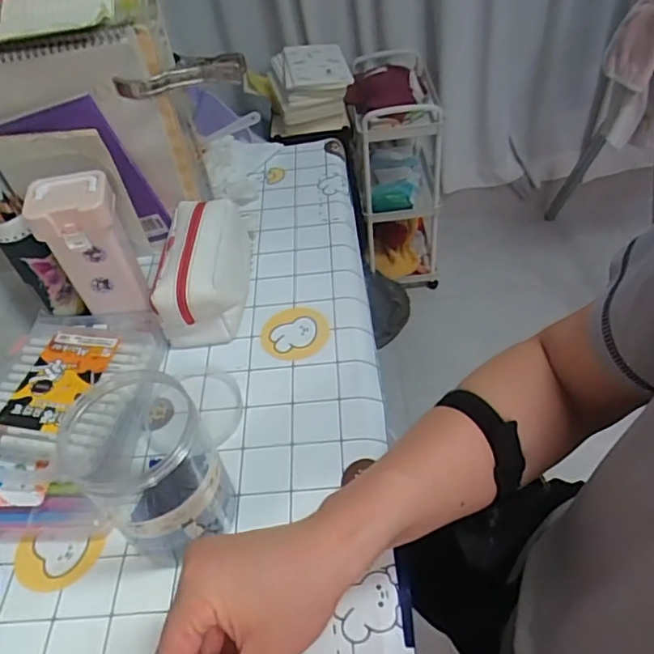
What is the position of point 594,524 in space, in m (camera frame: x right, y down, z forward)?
(0.181, 0.134, 0.377)

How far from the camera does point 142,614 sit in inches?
17.88

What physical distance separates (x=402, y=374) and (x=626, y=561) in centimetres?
157.2

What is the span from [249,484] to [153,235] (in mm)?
397

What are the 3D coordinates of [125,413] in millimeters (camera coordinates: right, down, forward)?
(-206, 88, 567)

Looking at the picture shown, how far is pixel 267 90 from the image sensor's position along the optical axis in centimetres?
156.7

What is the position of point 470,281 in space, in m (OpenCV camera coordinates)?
(0.507, -0.161, 1.962)

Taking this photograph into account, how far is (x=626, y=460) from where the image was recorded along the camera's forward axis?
35.3 centimetres

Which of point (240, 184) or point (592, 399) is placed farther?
point (240, 184)

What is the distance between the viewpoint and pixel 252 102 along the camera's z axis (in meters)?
1.539

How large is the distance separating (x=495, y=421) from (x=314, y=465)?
7.80 inches

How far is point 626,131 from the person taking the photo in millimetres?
1338

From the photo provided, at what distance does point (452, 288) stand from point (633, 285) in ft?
5.270

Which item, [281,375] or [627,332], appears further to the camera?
[281,375]

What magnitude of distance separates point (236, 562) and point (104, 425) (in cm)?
27.2

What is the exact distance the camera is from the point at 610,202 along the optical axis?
75.52 inches

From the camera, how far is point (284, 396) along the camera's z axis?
1.957ft

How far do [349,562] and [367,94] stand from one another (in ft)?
4.399

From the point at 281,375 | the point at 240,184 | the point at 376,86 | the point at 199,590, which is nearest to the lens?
the point at 199,590

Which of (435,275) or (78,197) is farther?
(435,275)

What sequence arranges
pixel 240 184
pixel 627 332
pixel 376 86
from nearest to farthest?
pixel 627 332 → pixel 240 184 → pixel 376 86

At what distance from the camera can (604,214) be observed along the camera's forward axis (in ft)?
6.311

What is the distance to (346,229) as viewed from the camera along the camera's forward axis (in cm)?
78.7
